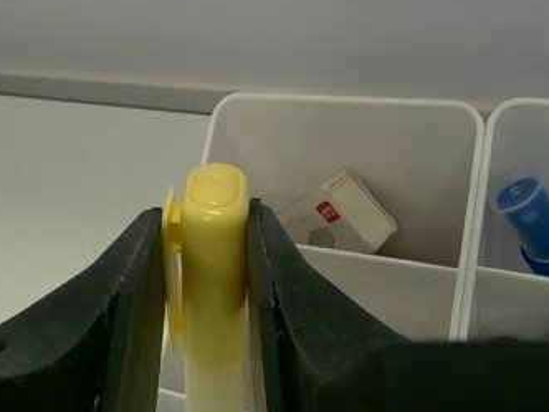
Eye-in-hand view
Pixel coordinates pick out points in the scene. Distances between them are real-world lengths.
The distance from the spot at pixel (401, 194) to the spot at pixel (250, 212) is eleven centimetres.
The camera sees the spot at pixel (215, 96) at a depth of forty-seven centimetres.
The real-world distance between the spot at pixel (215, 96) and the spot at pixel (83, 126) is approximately ten centimetres.
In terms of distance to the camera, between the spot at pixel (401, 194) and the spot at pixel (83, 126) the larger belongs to the spot at pixel (83, 126).
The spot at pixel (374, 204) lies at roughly twenty-four centimetres from the camera.
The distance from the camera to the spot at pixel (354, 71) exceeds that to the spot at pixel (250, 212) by twenty-eight centimetres.
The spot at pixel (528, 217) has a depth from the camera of nineteen centimetres.
